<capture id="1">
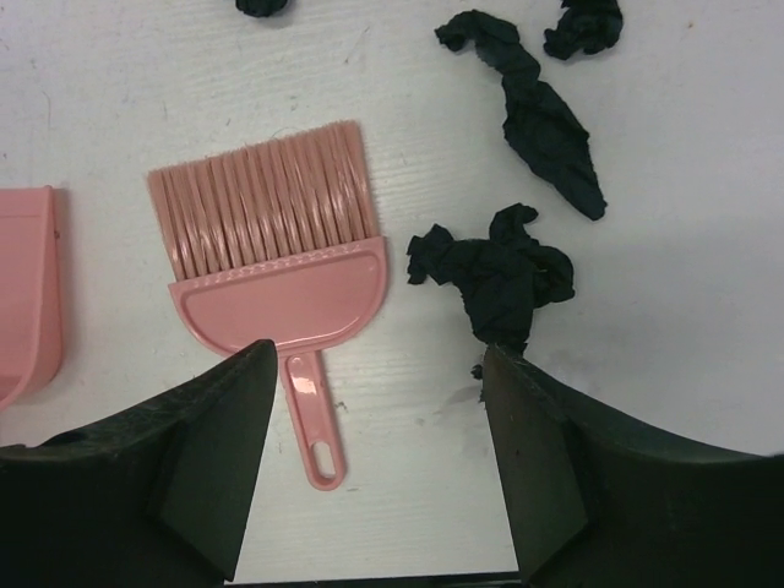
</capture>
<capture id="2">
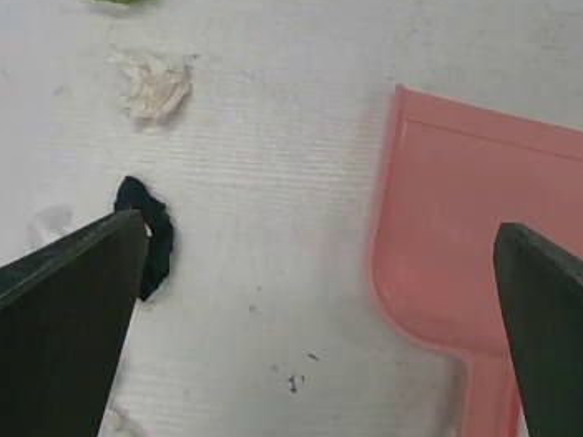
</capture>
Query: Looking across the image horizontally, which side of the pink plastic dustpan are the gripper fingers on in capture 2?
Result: left
